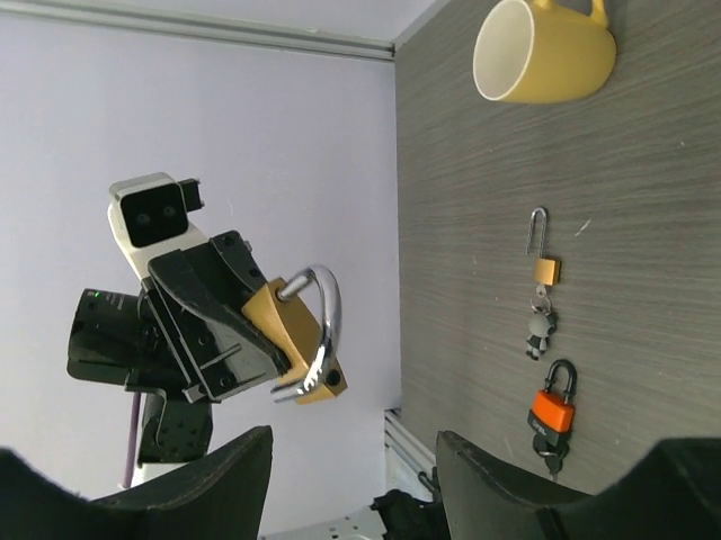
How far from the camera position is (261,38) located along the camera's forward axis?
71.8 cm

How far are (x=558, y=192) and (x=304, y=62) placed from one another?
501 millimetres

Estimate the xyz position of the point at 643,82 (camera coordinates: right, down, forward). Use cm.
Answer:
(23.0, -15.3, 35.7)

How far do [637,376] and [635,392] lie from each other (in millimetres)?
16

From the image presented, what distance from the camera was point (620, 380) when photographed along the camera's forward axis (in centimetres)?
41.9

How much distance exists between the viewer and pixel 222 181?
0.746 m

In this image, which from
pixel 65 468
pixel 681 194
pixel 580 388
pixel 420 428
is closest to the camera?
pixel 681 194

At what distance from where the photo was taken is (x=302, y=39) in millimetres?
741

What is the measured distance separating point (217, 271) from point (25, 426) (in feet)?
1.987

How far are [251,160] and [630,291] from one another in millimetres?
599

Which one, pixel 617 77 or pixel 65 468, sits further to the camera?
pixel 65 468

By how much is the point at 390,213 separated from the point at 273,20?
0.382 metres

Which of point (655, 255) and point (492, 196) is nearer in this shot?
point (655, 255)

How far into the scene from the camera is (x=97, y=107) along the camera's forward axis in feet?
2.156

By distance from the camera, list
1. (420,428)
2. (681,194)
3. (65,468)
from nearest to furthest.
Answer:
(681,194), (65,468), (420,428)

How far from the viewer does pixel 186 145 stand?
716 millimetres

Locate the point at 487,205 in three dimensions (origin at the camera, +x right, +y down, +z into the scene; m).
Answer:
(0.166, -0.085, 0.585)

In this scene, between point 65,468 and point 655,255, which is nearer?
point 655,255

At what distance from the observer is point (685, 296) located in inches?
13.72

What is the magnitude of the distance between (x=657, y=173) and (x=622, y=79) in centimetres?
8.9

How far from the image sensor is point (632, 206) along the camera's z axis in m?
0.383

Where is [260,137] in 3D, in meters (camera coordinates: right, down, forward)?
(-0.174, -0.226, 0.754)

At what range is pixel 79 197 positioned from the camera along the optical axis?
0.663m
